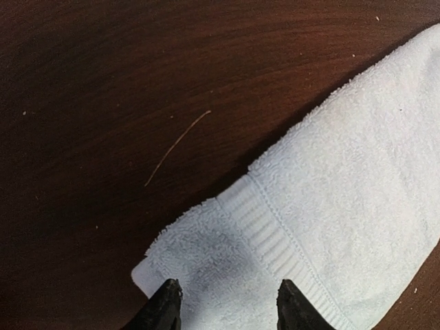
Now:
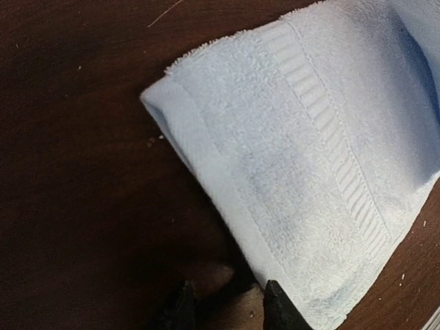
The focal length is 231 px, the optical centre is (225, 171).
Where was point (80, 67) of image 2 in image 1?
[97, 227]
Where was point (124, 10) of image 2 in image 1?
[121, 167]
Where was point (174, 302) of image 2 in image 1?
on the gripper
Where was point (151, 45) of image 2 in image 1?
[151, 206]
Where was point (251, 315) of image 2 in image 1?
out of view
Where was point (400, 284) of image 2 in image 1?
out of view
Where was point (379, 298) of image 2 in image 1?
out of view
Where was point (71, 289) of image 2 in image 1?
out of view
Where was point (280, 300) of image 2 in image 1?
on the gripper
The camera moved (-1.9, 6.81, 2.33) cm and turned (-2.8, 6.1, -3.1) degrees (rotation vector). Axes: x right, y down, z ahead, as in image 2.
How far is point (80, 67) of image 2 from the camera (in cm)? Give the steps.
Match in image 1: (97, 227)
Lens distortion: too large to triangulate
Depth ≈ 8.3 cm
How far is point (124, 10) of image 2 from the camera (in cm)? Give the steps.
Match in image 1: (121, 167)
Lens distortion: too large to triangulate
Depth ≈ 8.8 cm
